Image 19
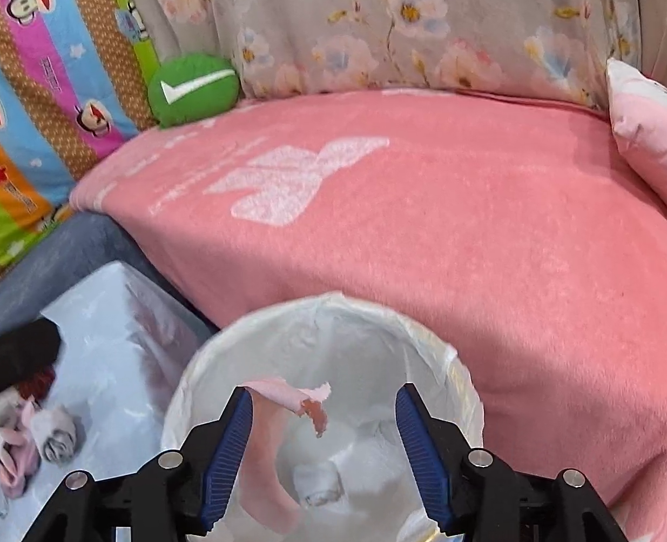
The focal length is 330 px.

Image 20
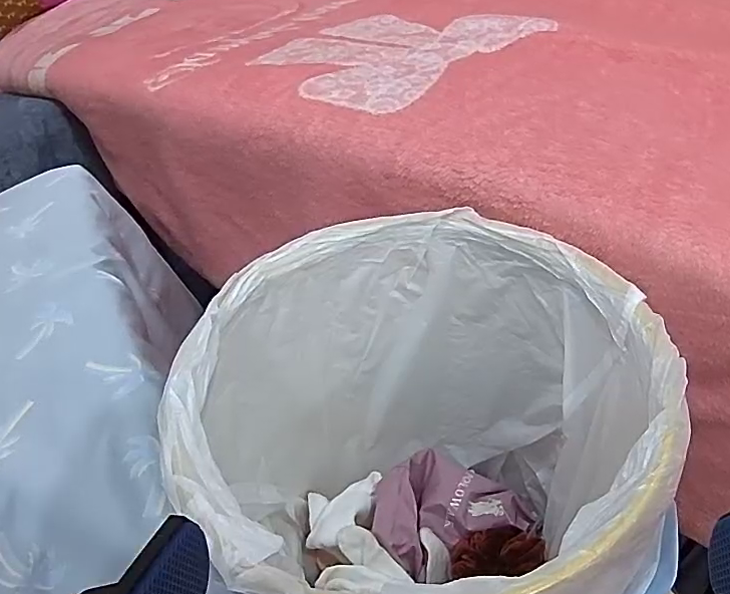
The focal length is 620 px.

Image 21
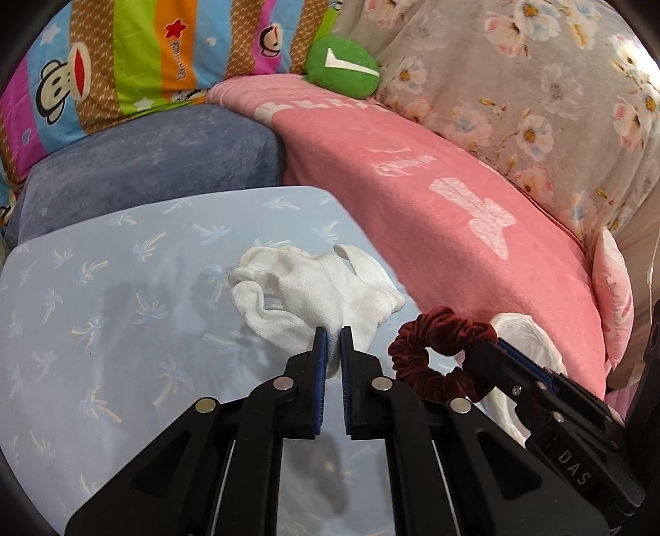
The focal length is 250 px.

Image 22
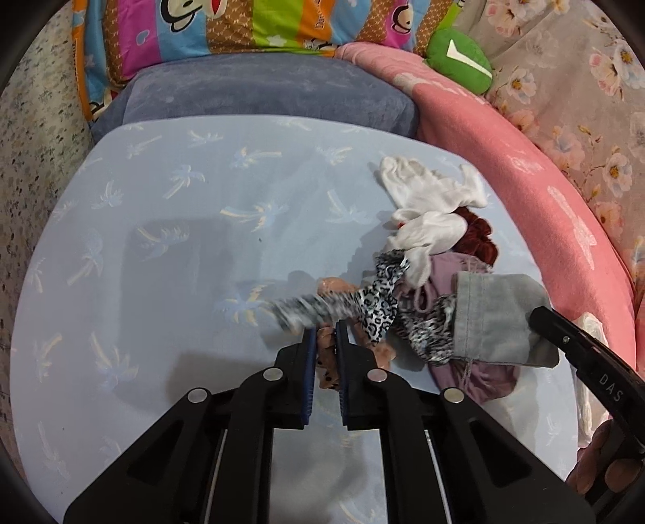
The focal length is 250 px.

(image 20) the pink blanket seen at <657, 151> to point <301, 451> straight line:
0.311m
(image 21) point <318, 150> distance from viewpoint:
0.523m
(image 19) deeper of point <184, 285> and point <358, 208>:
Point <184, 285>
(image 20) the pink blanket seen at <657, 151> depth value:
0.364m
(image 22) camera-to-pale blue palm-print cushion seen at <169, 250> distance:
0.168m
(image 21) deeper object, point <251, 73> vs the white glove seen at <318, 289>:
Point <251, 73>
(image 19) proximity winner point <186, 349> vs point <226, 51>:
Point <186, 349>
